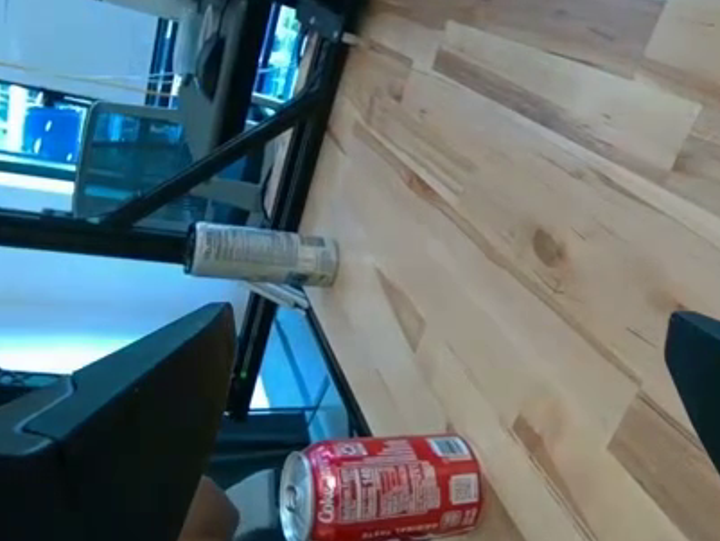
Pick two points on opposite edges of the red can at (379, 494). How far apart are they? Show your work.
Real span ≈ 12.9 cm
Opposite edges: (280, 500), (479, 488)
Apparent span = sqrt((479 - 280)^2 + (500 - 488)^2) = 199 px
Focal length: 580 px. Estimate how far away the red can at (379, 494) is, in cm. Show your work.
Depth = focal length * real span / apparent span = 580 * 12.9 / 199 = 37.6 cm
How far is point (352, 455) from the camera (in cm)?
35.5
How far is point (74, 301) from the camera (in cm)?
313.6
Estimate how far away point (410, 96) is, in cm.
55.5
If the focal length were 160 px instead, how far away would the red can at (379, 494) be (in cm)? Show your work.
Depth = focal length * real span / apparent span = 160 * 12.9 / 199 = 10.4 cm
